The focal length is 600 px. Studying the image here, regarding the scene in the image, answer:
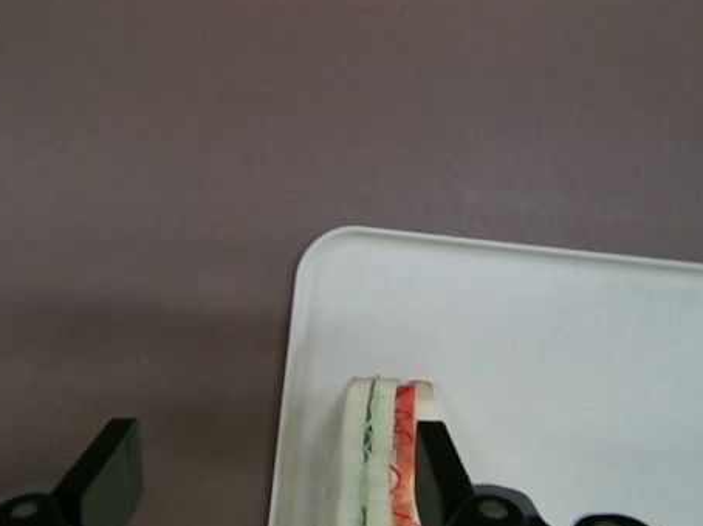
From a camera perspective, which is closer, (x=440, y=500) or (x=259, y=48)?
(x=440, y=500)

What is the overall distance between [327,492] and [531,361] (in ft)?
0.462

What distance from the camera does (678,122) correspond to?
1.181 ft

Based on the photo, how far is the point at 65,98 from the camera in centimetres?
36.0

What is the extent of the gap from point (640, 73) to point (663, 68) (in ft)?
0.046

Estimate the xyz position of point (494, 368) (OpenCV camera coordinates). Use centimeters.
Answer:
(8.4, 6.2, 35.9)

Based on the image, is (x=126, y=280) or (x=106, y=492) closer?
(x=106, y=492)

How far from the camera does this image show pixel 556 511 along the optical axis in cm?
35.9

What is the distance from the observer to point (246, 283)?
14.19 inches

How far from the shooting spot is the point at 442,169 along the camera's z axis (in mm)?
360

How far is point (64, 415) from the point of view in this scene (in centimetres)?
36.1

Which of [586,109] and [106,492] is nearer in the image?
[106,492]

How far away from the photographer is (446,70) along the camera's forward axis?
0.360 meters

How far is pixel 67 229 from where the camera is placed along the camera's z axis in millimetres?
360

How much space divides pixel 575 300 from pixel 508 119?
4.49 inches

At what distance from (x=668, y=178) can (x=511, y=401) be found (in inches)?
6.33

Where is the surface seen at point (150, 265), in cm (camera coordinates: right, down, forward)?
(-12.2, 0.1, 36.0)

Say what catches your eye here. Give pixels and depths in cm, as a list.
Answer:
- tray (630,378): 35.9 cm
